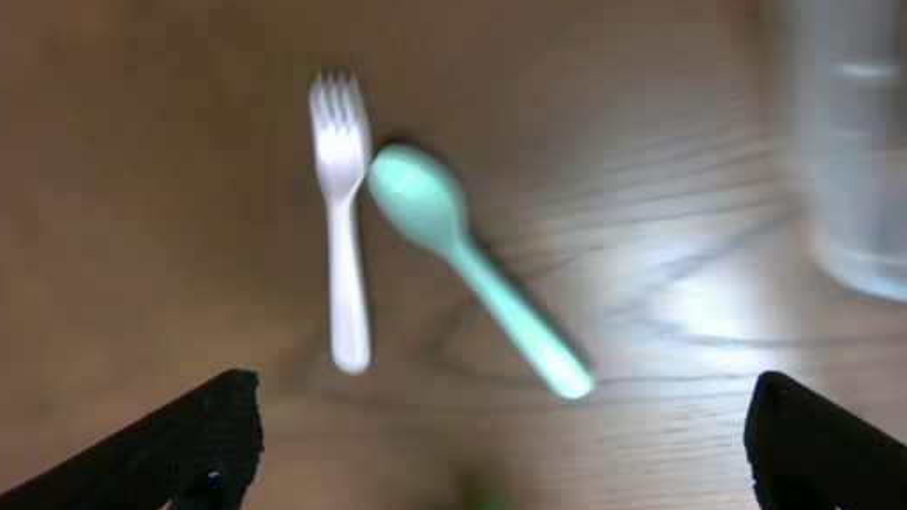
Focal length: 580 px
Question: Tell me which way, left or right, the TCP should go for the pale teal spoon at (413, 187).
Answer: That's left.

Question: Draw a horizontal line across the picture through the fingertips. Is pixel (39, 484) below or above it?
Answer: In the picture, pixel (39, 484) is below the fingertips.

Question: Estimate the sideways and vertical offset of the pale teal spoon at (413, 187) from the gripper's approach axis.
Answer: The gripper should go 3.9 cm to the left and 4.4 cm down.

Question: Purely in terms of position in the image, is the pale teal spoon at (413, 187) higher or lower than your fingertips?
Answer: In the image, the pale teal spoon at (413, 187) appears higher than the fingertips.

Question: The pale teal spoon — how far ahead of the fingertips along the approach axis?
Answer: 18.1 cm from the fingertips.

